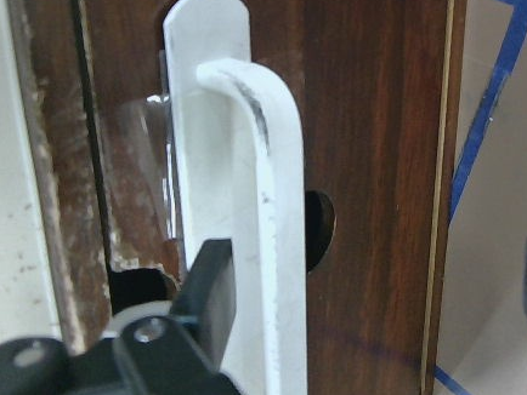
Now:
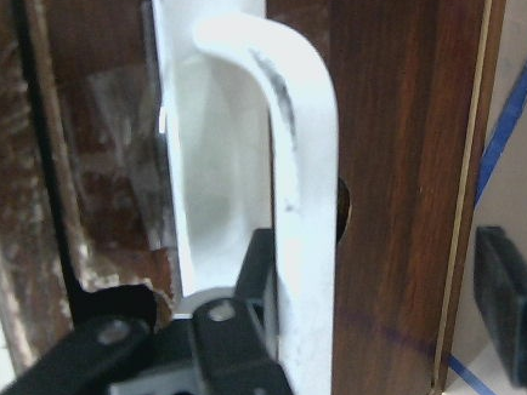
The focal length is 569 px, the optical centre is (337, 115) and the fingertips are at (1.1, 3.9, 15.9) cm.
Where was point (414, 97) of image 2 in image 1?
[387, 126]
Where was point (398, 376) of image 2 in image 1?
[386, 384]
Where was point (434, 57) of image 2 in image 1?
[402, 92]
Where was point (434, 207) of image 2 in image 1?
[411, 223]
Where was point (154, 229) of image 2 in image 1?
[166, 224]
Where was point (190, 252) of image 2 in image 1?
[193, 244]
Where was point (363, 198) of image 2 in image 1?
[346, 213]
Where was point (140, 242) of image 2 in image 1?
[155, 234]
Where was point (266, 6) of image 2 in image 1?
[251, 52]
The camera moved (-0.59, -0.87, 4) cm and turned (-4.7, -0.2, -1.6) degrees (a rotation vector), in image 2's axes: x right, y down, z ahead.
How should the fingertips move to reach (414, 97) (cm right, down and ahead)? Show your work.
Match in image 1: (387, 126)
Lens distortion: small
Without the rotation = (387, 126) rotated by (4.7, 0.2, 1.6) degrees = (389, 81)
Parallax in x = 389 - 414 = -25 px
Pixels from centre = 389 - 337 = 52 px
Depth = (focal length * move right - pixels from centre * move ahead) / parallax = (569 * (-0.59) - 52 * 4) / (-25) = (-335.71 - 208) / (-25) = -543.71 / (-25) = 21.7 cm
Right of the camera = (x - centre x) * depth / focal length = (414 - 337) * 21.7 / 569 = 2.9 cm
Down from the camera = (y - centre y) * depth / focal length = (97 - 115) * 21.7 / 569 = -0.7 cm
Offset = (right, down, depth) - fingertips = (2.9, -0.7, 21.7) - (1.1, 3.9, 15.9) = (1.8, -4.6, 5.8) cm
Between the fingers? no
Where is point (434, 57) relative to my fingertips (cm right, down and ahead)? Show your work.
Match in image 1: (402, 92)
Lens distortion: small
Without the rotation = (402, 92) rotated by (4.7, 0.2, 1.6) degrees = (406, 47)
Parallax in x = 406 - 434 = -28 px
Pixels from centre = 406 - 337 = 69 px
Depth = (focal length * move right - pixels from centre * move ahead) / parallax = (569 * (-0.59) - 69 * 4) / (-28) = (-335.71 - 276) / (-28) = -611.71 / (-28) = 21.8 cm
Right of the camera = (x - centre x) * depth / focal length = (434 - 337) * 21.8 / 569 = 3.7 cm
Down from the camera = (y - centre y) * depth / focal length = (57 - 115) * 21.8 / 569 = -2.2 cm
Offset = (right, down, depth) - fingertips = (3.7, -2.2, 21.8) - (1.1, 3.9, 15.9) = (2.6, -6.1, 5.9) cm
Between the fingers? no
